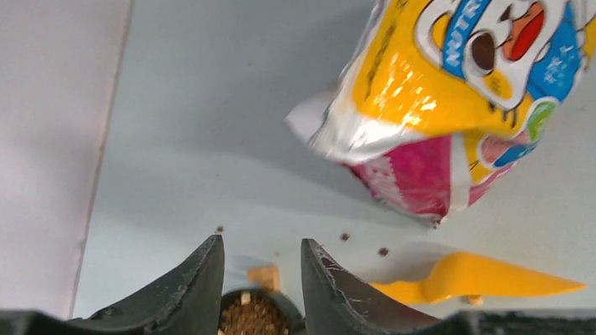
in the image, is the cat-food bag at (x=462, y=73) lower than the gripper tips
No
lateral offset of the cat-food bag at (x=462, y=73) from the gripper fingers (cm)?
Right by 11.2 cm
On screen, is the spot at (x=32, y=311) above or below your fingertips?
Below
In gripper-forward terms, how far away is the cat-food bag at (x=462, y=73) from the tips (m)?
0.098 m
